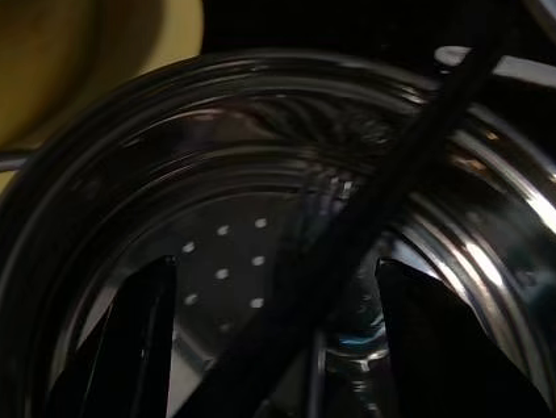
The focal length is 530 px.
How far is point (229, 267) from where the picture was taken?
0.158 meters

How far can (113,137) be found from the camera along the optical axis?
0.445 feet

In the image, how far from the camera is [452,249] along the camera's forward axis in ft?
0.528

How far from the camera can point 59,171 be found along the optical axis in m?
0.125

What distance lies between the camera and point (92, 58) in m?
0.211

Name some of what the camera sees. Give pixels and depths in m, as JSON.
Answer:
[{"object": "thin dark rod", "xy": [366, 217], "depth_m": 0.116}]

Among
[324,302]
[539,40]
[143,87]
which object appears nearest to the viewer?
[324,302]

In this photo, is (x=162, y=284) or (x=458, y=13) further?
(x=458, y=13)

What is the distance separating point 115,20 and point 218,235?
0.117m

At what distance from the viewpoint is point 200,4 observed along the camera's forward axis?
22.2 cm

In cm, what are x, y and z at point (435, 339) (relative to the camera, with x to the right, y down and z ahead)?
(2.3, 1.9, 8.1)

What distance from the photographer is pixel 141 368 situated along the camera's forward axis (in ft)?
0.232

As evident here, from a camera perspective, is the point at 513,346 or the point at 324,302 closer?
the point at 324,302

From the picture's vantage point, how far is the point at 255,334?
8.6 cm

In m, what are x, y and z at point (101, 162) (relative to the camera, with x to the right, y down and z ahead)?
(-0.046, -0.012, 0.135)

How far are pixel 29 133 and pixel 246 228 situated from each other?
0.304 feet

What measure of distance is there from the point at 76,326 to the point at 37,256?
25mm

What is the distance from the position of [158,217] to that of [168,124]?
2.8cm
